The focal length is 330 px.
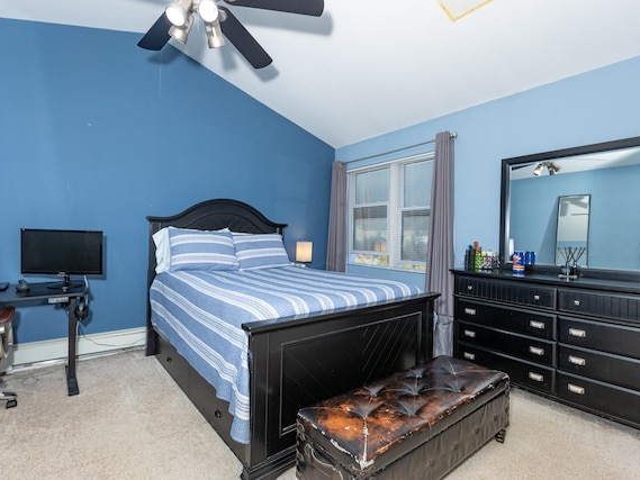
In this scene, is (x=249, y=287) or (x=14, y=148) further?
(x=14, y=148)

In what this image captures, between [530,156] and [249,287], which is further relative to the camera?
[530,156]

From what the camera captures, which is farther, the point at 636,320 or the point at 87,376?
the point at 87,376

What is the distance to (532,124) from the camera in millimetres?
2943

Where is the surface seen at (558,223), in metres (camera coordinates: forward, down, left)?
(2.77, -0.14, -1.95)

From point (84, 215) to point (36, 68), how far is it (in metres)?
1.32

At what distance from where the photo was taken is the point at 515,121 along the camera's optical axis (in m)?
3.05

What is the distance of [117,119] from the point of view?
3247mm

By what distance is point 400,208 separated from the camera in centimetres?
417

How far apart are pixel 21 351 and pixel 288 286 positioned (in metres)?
2.48

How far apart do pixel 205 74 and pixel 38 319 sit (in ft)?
9.77

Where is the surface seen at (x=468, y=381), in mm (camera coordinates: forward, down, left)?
(1816, 763, -797)

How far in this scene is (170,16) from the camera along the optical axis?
187 cm

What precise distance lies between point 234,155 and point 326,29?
5.77ft

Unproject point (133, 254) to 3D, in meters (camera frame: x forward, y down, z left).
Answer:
(3.37, 0.15, 1.90)

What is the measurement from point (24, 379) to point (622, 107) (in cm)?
504

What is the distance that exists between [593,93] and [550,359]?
203 centimetres

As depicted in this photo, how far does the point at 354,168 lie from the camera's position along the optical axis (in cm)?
467

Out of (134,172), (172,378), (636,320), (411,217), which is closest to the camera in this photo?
(636,320)

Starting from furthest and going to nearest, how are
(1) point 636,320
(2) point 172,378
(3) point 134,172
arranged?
(3) point 134,172
(2) point 172,378
(1) point 636,320

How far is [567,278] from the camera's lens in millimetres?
2505

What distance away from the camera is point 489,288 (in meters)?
2.72

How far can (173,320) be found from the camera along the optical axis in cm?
250
